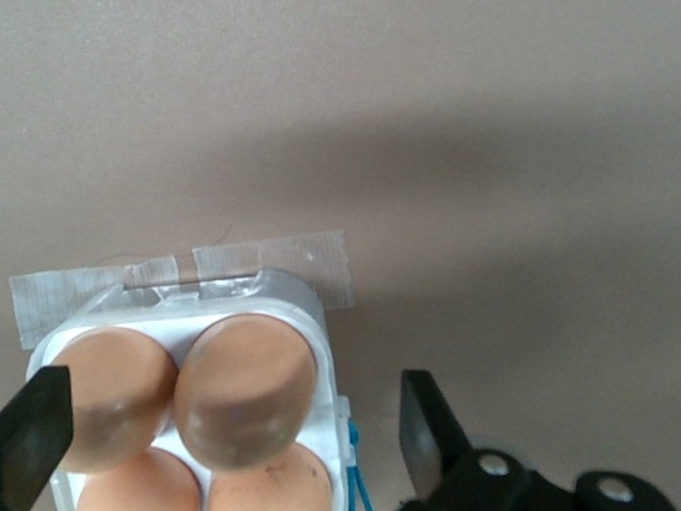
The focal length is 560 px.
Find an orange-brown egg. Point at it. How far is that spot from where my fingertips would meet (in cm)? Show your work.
Where the fingertips would meet: pixel (240, 382), depth ≈ 16.4 cm
Orange-brown egg: pixel (150, 488), depth ≈ 17.7 cm
Forward = object depth - fingertip depth = 17.7 - 16.4 = 1.3 cm
Right of the fingertips ≈ -3.0 cm
Down from the fingertips ≈ 3.9 cm
Straight-line distance = √(forward² + right² + down²) = √(1.3² + (-3.0)² + 3.9²) = 5.1 cm
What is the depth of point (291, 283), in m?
0.203
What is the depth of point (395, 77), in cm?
19.7
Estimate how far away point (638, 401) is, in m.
0.213
